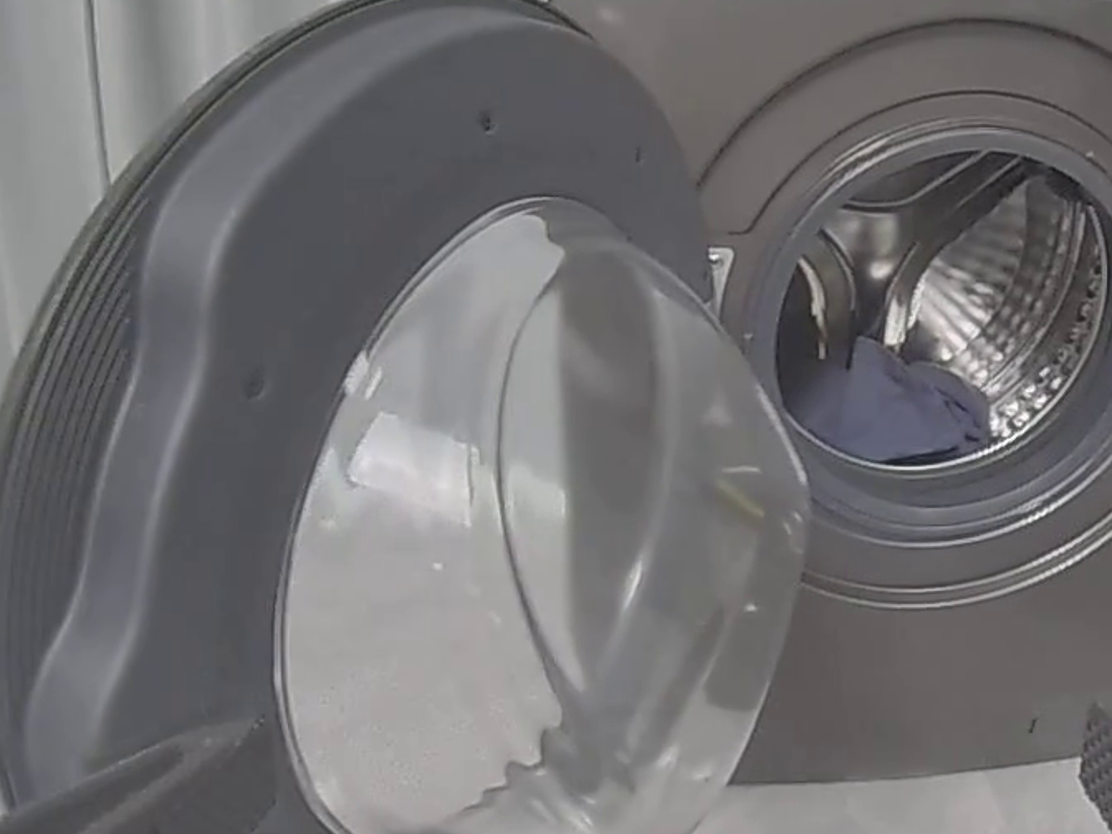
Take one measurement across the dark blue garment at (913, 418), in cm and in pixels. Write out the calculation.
Actual size ~ 17.3 cm
Edges: (810, 376), (979, 446)
Size in the image = sqrt((979 - 810)**2 + (446 - 376)**2) = 183 px
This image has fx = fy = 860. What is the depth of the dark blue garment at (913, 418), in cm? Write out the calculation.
Distance from the camera = focal length * actual size / size in the image = 860 * 17.3 / 183 = 81.3 cm
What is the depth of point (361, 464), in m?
0.261
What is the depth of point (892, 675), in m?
0.703
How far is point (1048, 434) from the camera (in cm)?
68.9
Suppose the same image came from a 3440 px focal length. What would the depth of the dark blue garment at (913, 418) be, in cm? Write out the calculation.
Distance from the camera = focal length * actual size / size in the image = 3440 * 17.3 / 183 = 325.2 cm
